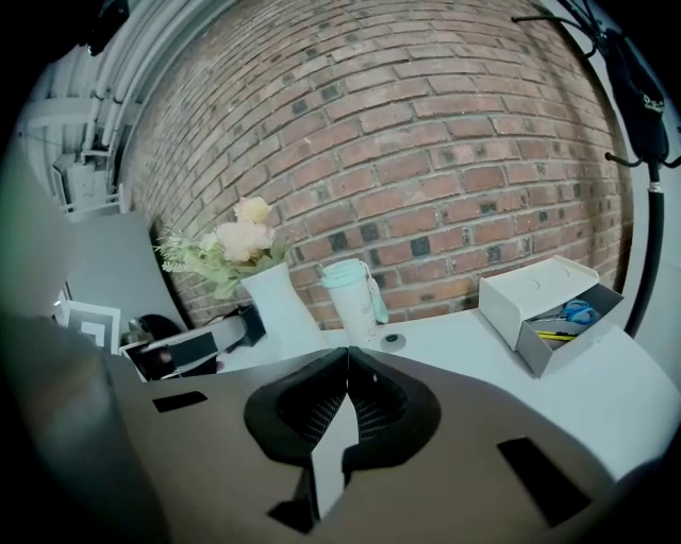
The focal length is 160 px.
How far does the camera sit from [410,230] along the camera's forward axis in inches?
12.94

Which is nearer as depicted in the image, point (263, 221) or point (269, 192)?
point (263, 221)

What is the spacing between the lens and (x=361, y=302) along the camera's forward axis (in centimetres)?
30.3

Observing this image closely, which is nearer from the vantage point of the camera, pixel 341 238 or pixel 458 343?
pixel 458 343

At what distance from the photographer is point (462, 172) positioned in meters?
0.261

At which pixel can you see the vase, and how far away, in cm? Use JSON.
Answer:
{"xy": [280, 304], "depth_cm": 23.2}

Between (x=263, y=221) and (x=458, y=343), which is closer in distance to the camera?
(x=263, y=221)

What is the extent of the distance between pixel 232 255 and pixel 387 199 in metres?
0.304

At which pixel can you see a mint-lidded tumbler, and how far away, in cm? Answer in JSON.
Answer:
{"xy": [354, 298], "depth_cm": 29.7}

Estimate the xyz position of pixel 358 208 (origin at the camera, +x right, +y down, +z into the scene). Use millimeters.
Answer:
(30, -138, 339)

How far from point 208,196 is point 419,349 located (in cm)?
75.0

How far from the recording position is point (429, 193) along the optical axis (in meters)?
0.294

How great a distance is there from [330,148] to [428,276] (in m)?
0.370

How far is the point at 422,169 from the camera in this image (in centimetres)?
28.1

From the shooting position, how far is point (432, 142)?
25.6 cm

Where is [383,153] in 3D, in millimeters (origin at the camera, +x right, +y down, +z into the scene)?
(82, -247, 287)

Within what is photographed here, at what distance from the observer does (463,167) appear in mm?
256

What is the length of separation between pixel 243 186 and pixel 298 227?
21.8cm

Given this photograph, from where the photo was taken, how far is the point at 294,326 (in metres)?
0.242
